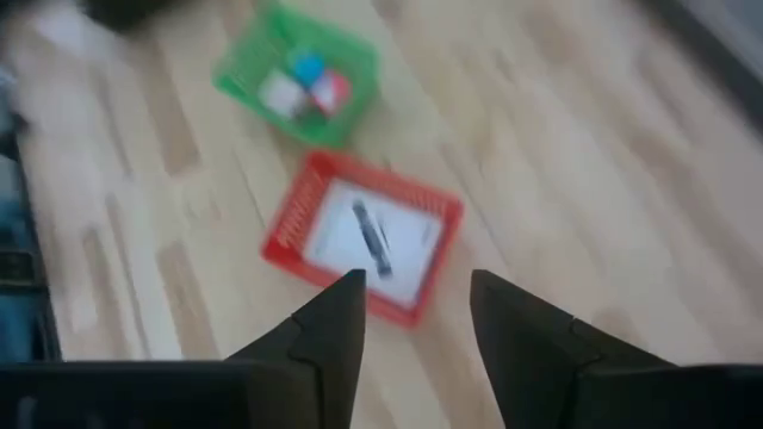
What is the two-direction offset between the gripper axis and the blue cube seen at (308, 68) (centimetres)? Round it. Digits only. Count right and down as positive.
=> (-9, -6)
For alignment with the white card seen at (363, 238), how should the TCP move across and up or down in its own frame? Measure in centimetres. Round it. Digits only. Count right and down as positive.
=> (-3, 9)
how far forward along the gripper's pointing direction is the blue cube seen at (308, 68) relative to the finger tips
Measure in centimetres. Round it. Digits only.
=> 34
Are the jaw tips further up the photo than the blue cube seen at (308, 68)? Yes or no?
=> no
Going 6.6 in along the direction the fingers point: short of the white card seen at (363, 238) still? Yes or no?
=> yes
